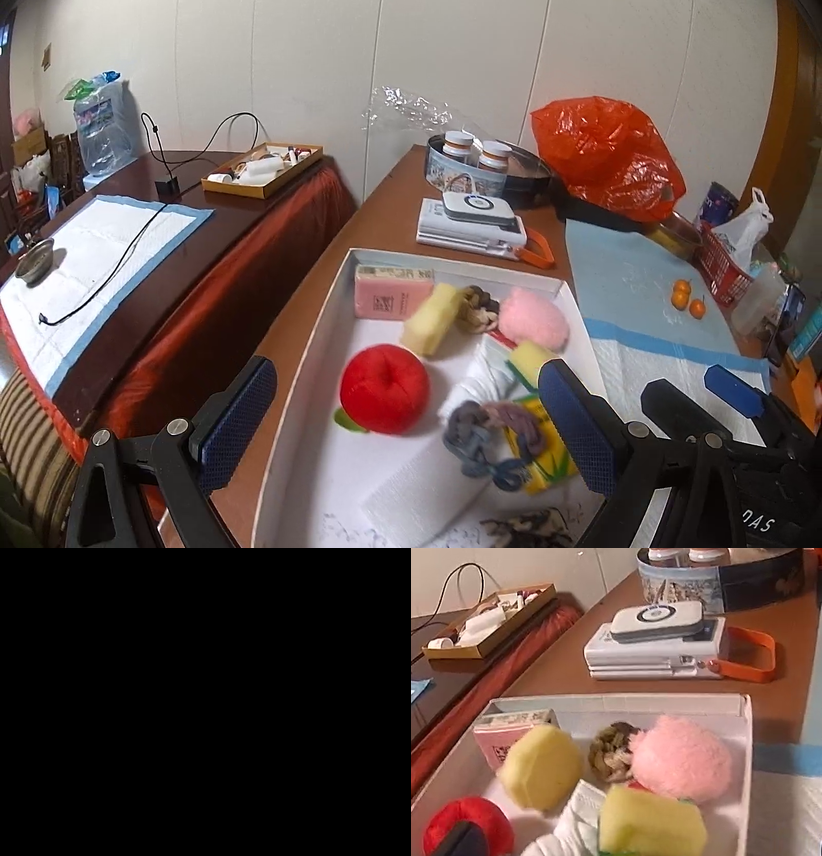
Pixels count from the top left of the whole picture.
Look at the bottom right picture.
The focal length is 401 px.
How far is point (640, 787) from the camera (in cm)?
30.7
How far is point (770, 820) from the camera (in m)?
0.26
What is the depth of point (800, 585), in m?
0.53
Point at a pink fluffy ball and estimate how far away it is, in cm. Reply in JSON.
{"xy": [680, 758], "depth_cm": 26.9}
